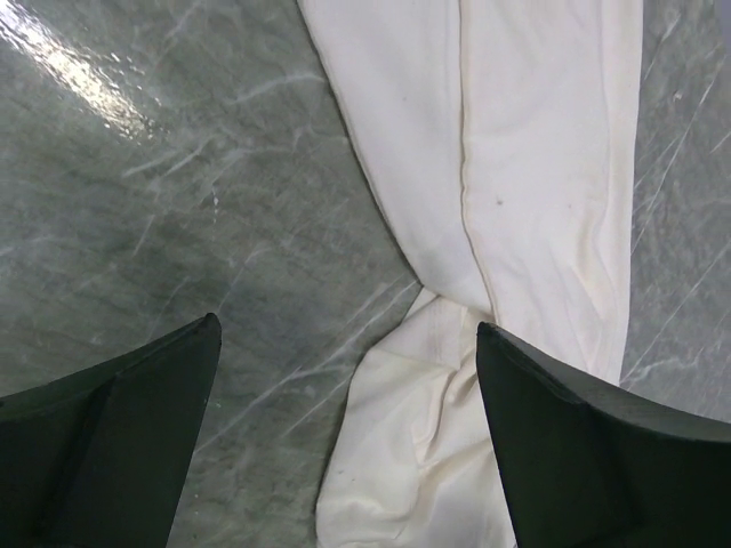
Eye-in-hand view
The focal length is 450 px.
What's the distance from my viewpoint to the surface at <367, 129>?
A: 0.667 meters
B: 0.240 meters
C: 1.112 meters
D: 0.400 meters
B
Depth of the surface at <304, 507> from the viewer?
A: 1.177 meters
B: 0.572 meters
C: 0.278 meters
C
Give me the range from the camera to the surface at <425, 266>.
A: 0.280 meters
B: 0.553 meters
A
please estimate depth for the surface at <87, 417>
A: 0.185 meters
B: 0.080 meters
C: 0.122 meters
B
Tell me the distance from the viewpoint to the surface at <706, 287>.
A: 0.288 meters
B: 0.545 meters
B
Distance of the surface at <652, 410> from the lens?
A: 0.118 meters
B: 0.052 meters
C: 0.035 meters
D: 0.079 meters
D
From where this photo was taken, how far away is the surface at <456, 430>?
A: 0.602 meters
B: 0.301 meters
B
